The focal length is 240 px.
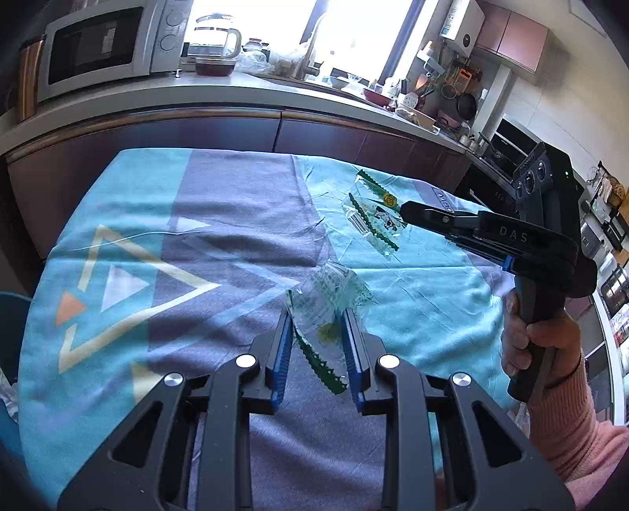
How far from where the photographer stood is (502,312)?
0.267m

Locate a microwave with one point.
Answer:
(98, 43)

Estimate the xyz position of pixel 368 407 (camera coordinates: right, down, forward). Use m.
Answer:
(0.017, 0.049, 0.065)

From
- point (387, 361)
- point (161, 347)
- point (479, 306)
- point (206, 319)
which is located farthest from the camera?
point (479, 306)

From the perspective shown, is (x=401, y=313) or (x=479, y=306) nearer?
(x=401, y=313)

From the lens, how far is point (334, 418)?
0.133m

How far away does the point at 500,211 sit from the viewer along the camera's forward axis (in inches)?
47.85

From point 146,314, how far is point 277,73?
1.046 meters

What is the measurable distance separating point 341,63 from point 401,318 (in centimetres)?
150.3

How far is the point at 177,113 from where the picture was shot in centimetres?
37.5

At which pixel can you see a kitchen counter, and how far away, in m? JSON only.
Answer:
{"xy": [157, 98], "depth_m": 0.323}

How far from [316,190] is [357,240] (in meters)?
0.101

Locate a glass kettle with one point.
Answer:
(214,37)

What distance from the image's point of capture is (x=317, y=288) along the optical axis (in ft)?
0.408

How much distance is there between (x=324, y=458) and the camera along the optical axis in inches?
4.34

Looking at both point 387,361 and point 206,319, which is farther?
point 206,319

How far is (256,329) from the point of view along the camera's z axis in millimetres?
163

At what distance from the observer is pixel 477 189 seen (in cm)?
131.4

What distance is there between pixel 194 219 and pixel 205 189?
5.9 cm

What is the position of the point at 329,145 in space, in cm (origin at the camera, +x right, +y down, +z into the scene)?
(4.0, -33.5, 68.7)
